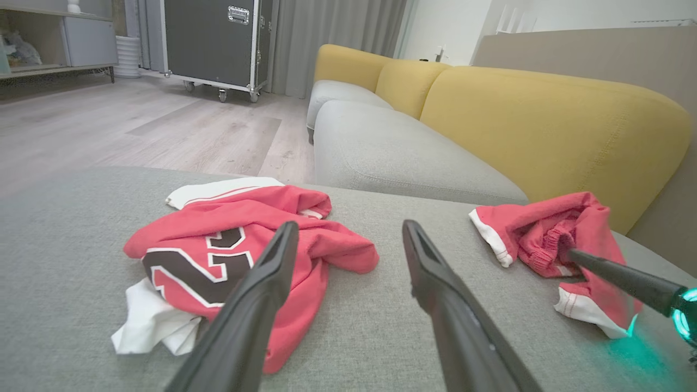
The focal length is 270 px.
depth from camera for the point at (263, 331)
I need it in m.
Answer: 0.07
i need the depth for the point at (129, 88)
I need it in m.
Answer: 2.13
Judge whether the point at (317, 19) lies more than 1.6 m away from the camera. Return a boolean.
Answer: True
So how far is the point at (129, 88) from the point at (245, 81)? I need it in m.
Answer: 0.95
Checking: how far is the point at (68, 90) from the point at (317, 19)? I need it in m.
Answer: 2.45
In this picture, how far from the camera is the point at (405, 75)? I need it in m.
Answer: 1.91
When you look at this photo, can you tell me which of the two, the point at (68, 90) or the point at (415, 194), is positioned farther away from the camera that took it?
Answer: point at (68, 90)
